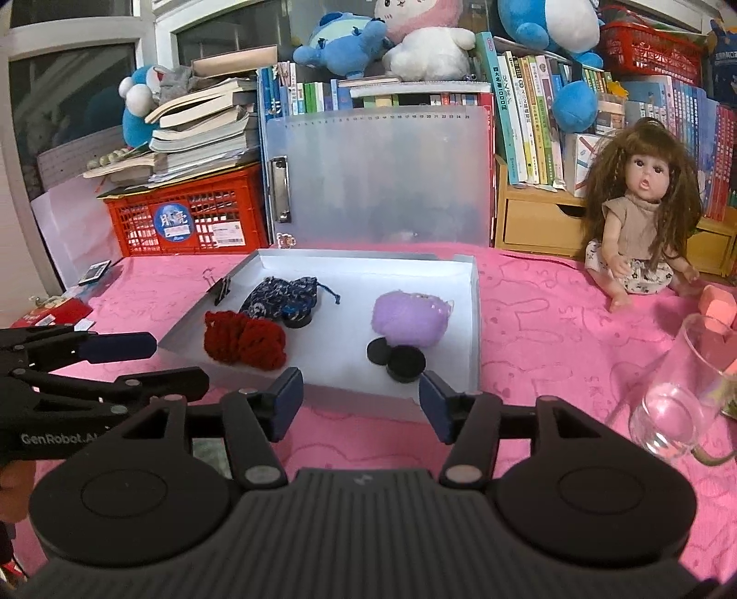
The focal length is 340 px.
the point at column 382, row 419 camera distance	25.4 centimeters
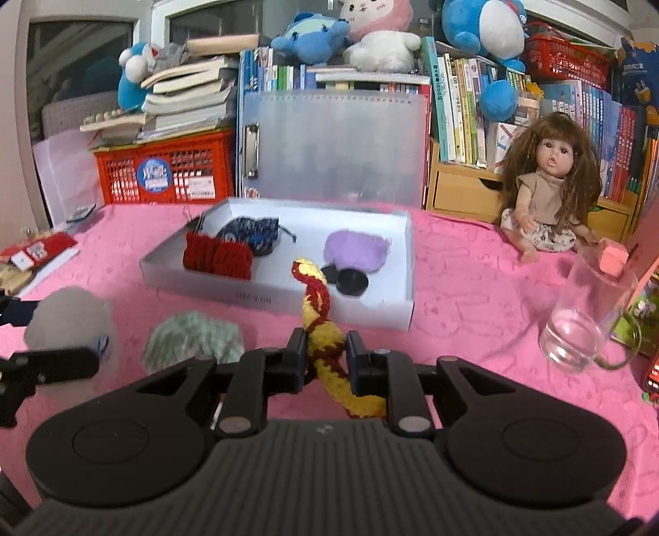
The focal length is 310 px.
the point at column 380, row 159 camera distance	50.0 centimeters
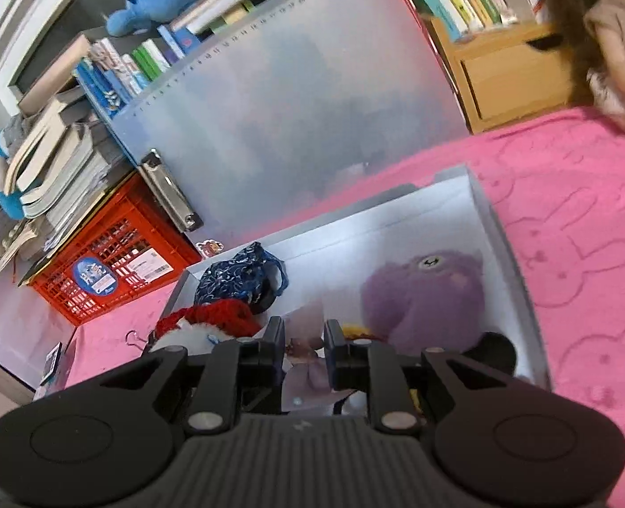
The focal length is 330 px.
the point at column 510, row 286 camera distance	17.2 centimeters
